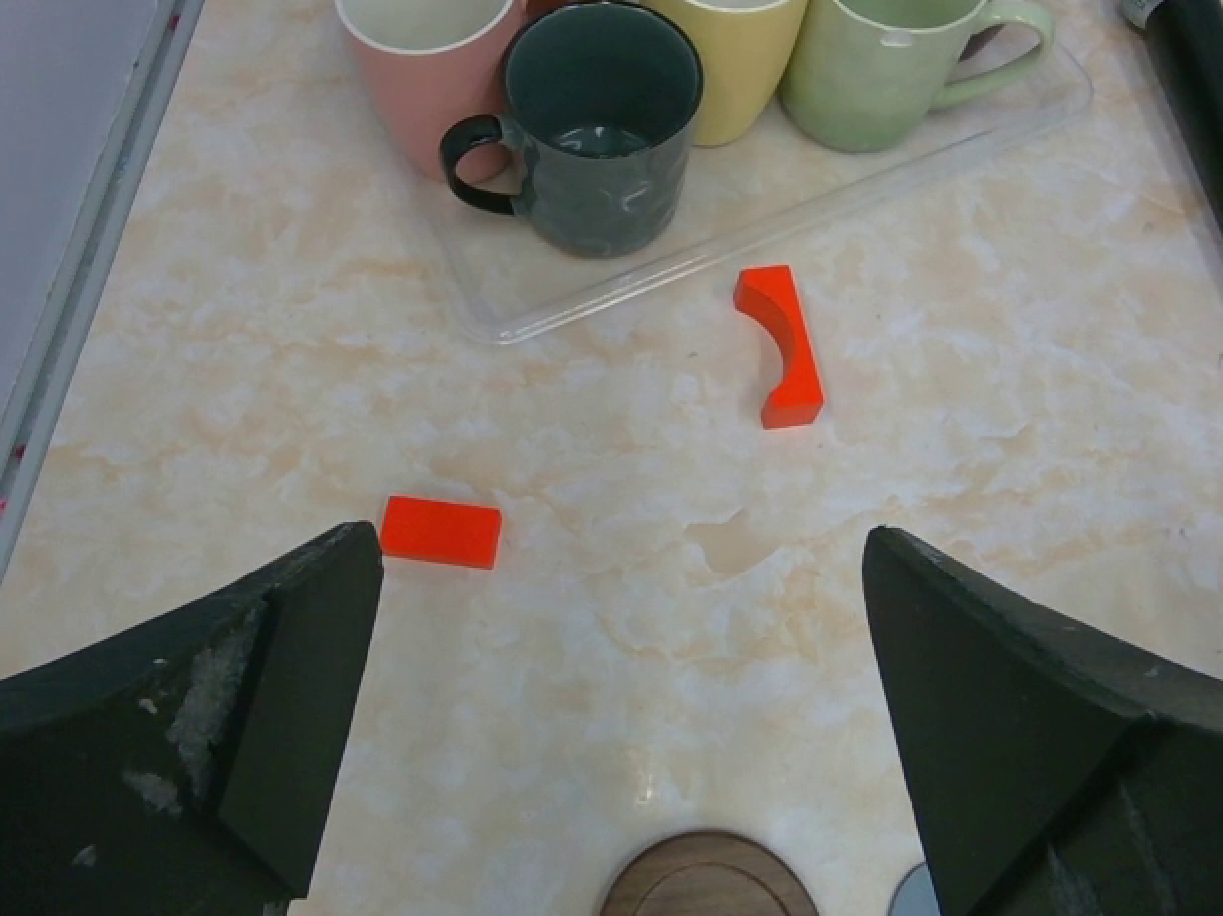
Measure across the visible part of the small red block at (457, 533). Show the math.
True size ≈ 5.1 cm
Edges: (384, 524), (498, 539)
Size in the image = √((498 − 384)² + (539 − 524)²) = 115 px
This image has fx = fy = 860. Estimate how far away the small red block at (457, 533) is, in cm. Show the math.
Depth = focal length × true size ÷ size in the image = 860 × 5.1 ÷ 115 = 38.1 cm
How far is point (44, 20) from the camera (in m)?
0.470
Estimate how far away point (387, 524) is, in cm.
38.1
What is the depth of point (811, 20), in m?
0.414
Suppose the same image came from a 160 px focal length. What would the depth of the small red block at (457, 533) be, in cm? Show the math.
Depth = focal length × true size ÷ size in the image = 160 × 5.1 ÷ 115 = 7.1 cm
